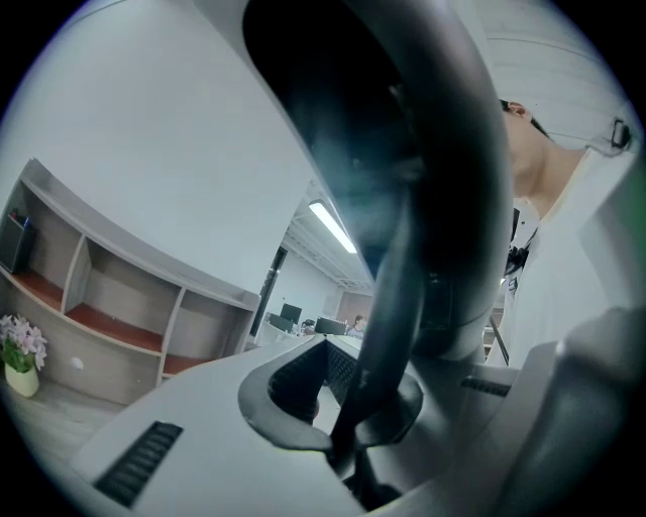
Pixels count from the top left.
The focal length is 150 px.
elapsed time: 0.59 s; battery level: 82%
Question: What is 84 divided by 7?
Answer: It is 12.

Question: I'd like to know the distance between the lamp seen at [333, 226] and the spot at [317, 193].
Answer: approximately 57 centimeters

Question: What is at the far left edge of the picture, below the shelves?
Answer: Pale flowers in a vase

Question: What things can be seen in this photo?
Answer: There are shelves, flowers in a vase, a ceiling light, monitors, people, and large grey and black equipment parts close to the camera.

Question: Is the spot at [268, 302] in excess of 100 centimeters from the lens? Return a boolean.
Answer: true

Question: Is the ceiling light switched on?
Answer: Yes, it is on.

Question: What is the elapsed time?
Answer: The elapsed time is 0.59 s.

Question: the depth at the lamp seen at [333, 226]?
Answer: approximately 198 centimeters

